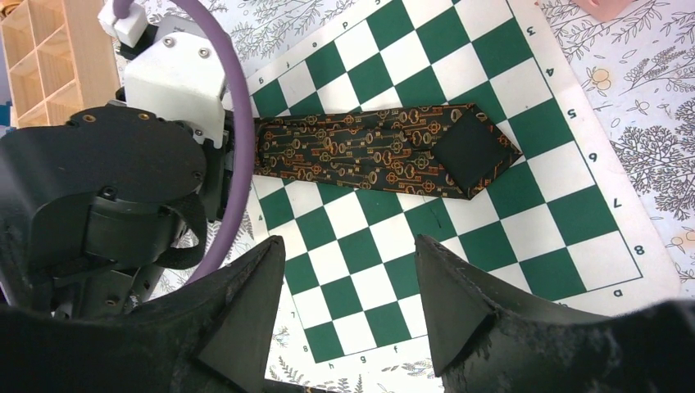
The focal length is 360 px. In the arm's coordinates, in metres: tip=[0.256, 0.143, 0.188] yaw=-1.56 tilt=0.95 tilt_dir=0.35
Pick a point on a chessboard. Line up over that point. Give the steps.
Chessboard: pixel (553, 229)
Spot straight below the gripper: (436, 221)
Gap right in the picture ≈ 0.091 m
Gap up in the picture ≈ -0.005 m
Picture right, in the arm's axes = (cos(yaw), sin(yaw)) = (cos(-1.56), sin(-1.56)) = (0.011, -1.000)
Picture up, in the arm's axes = (-sin(yaw), cos(yaw)) = (1.000, 0.011)
Move = gap right × picture right + gap up × picture up = 0.091 × (0.011, -1.000) + (-0.005) × (1.000, 0.011) = (-0.004, -0.091) m
Target = tip + move = (0.256, 0.143) + (-0.004, -0.091) = (0.252, 0.052) m
Length of the move = √((-0.004)² + (-0.091)²) = 0.091 m
Lined up to begin with (within 0.02 m)? 0.091 ≥ 0.02, so no
